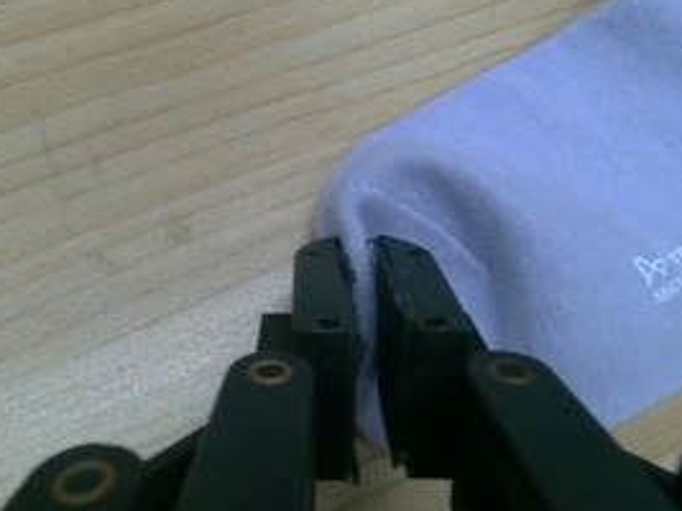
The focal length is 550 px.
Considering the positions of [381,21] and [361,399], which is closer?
[361,399]

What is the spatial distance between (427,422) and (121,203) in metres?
0.076

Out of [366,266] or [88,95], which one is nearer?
[366,266]

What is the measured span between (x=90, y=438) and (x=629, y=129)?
12.3 cm

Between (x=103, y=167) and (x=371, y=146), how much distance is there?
0.058 metres

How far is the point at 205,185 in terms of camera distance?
117 mm

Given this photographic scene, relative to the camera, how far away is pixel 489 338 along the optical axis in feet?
0.314

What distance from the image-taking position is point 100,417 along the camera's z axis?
9.9 cm

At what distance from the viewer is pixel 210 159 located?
11.9 cm

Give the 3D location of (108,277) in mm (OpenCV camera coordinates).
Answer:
(-46, 4, 107)

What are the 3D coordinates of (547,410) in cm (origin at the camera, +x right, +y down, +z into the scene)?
(2.3, 1.7, 6.4)

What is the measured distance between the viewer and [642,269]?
100 millimetres

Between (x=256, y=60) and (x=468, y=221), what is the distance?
2.59 inches

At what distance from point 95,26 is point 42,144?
3.3 centimetres

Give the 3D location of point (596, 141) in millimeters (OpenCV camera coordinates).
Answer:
(51, -23, 116)

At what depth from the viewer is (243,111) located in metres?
0.124

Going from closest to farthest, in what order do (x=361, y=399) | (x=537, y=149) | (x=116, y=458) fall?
(x=116, y=458), (x=361, y=399), (x=537, y=149)

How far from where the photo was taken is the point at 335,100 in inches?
5.05

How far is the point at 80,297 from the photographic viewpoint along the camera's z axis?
0.105 metres

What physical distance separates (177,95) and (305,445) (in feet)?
0.301

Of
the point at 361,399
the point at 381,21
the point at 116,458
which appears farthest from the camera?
the point at 381,21

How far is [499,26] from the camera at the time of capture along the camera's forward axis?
0.468 feet
